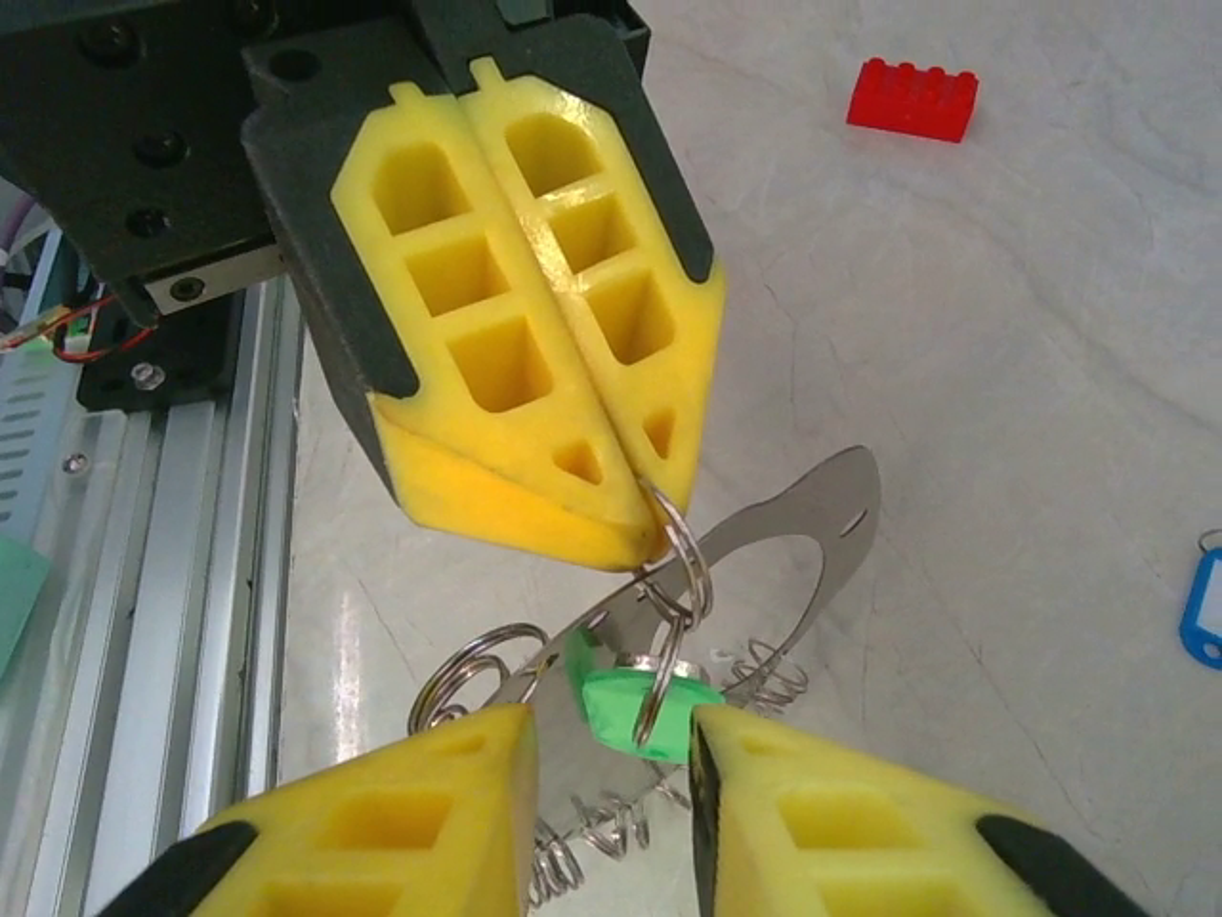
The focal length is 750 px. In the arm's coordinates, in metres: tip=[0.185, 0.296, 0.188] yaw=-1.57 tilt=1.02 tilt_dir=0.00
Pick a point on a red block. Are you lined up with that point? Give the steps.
Red block: at (905, 100)
Spot straight below the gripper: (620, 858)
Error right in the image ≈ 0.163 m
Error up in the image ≈ 0.363 m
Image right, in the arm's axes = (cos(yaw), sin(yaw)) = (cos(-1.57), sin(-1.57)) = (0.001, -1.000)
Image up, in the arm's axes = (-sin(yaw), cos(yaw)) = (1.000, 0.001)
Move = error right × image right + error up × image up = 0.163 × (0.001, -1.000) + 0.363 × (1.000, 0.001) = (0.363, -0.163) m
Target = tip + move = (0.185, 0.296) + (0.363, -0.163) = (0.548, 0.133) m
Length of the move = √(0.363² + (-0.163)²) = 0.398 m
Lined up (within 0.02 m)? 0.398 ≥ 0.02, so no
